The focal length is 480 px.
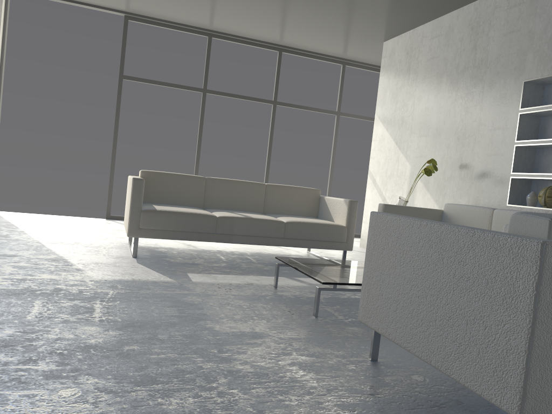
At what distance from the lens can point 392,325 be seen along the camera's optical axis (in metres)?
1.66

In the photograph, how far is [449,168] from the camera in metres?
4.47

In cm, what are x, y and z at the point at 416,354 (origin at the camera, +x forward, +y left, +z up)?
(153, -45, -47)

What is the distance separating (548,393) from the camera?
117 centimetres

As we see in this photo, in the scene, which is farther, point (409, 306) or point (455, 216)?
point (455, 216)

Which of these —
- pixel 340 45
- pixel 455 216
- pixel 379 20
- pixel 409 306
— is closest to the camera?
pixel 409 306

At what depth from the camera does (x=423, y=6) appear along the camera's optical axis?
4.57 m

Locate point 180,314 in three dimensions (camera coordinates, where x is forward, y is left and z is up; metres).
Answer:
(2.25, 0.45, -0.51)

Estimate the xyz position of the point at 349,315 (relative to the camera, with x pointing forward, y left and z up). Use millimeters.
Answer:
(2575, -396, -582)

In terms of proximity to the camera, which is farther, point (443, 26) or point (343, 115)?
point (343, 115)

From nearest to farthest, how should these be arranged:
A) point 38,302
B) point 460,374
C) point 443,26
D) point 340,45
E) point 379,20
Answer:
point 460,374 < point 38,302 < point 443,26 < point 379,20 < point 340,45

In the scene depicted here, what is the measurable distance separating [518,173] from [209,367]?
3055mm

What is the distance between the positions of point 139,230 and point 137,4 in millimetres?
3135

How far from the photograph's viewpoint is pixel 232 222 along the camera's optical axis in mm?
3753

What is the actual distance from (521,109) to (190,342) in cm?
319

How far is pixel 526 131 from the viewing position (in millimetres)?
3786

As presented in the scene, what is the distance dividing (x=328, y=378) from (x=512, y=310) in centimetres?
72

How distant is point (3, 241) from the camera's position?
142 inches

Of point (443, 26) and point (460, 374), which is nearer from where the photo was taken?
point (460, 374)

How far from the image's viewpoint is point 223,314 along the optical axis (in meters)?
2.33

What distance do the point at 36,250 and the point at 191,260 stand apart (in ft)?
3.61

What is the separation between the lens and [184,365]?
165 centimetres

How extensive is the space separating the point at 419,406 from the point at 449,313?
1.17ft
